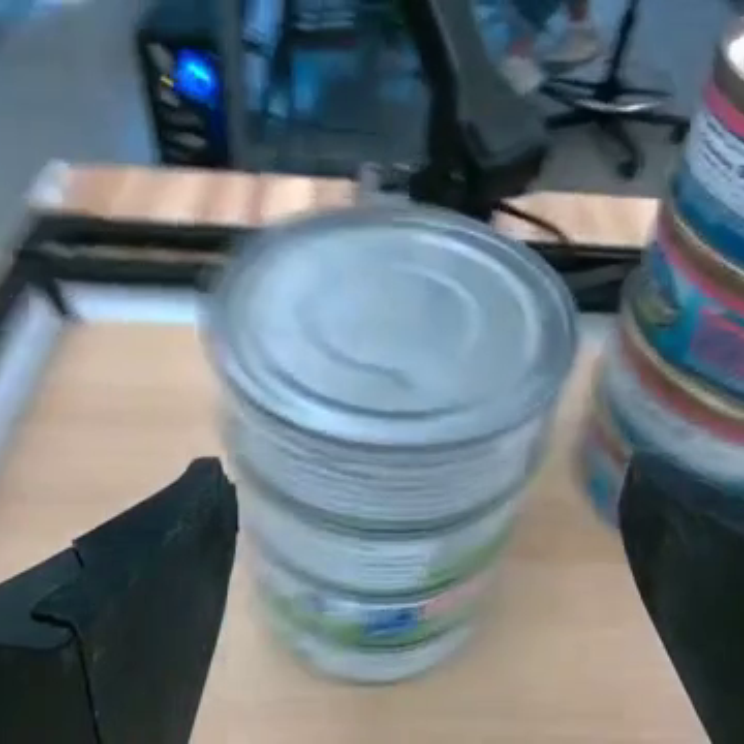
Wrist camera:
how far is the silver-lidded tin at (393, 317) off the gripper centerline, left or right? Answer in a sentence.
=> Taken left-right from the claw, the silver-lidded tin at (393, 317) is located 4 mm left.
how far forward must the claw go to be level with the silver-lidded tin at (393, 317)
Answer in a sentence.
=> The remaining forward travel before the fingers are even with the silver-lidded tin at (393, 317) is 47 mm.
